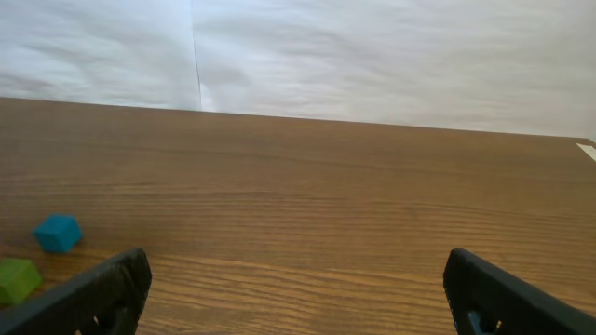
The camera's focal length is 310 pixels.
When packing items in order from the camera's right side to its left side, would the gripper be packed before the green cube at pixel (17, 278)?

Yes

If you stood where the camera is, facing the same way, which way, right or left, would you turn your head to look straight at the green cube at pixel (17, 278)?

Left

